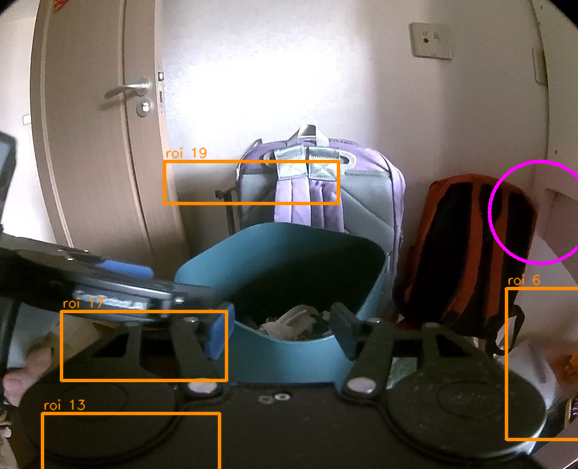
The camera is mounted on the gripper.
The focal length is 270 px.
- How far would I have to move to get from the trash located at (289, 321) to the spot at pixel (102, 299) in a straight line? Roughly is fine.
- roughly 30 centimeters
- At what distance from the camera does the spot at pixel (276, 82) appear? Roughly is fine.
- roughly 57 centimeters
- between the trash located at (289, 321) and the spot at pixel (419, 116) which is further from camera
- the spot at pixel (419, 116)
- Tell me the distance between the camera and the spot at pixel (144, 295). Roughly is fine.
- roughly 12 centimeters
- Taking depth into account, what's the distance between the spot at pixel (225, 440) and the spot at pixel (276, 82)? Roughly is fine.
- roughly 68 centimeters
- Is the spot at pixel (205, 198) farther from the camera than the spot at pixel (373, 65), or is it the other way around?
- the spot at pixel (205, 198)
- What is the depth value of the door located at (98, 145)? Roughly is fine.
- roughly 70 centimeters
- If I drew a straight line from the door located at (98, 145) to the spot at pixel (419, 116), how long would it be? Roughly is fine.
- roughly 94 centimeters
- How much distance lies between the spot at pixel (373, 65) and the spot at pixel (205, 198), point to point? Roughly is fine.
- roughly 61 centimeters
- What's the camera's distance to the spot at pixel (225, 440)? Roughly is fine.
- roughly 4 centimeters
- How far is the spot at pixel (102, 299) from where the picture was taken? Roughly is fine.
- roughly 10 centimeters
